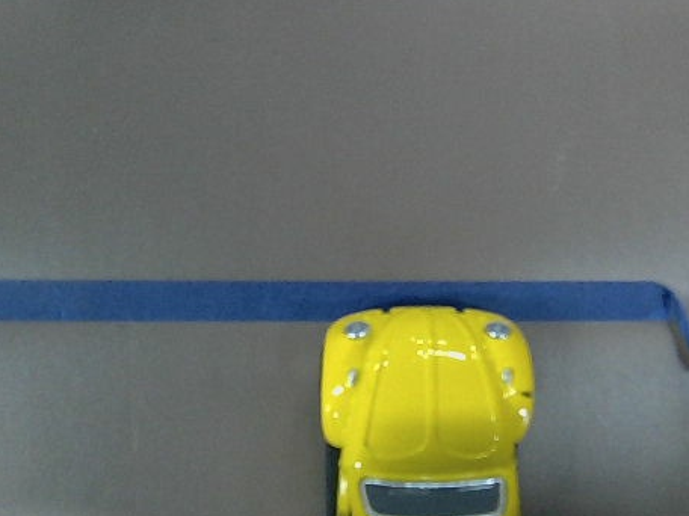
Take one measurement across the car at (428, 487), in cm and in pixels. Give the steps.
Physical size ≈ 3.8 cm
Edge pixels: (336, 487), (519, 487)
Size in the image = 519 - 336 = 183 px
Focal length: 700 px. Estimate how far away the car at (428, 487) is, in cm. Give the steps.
Distance from the camera = focal length × physical size / size in the image = 700 × 3.8 / 183 = 14.5 cm
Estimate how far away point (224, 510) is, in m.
0.18
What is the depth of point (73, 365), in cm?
17.4
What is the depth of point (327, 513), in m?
0.18
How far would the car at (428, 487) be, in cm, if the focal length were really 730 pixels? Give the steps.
Distance from the camera = focal length × physical size / size in the image = 730 × 3.8 / 183 = 15.2 cm
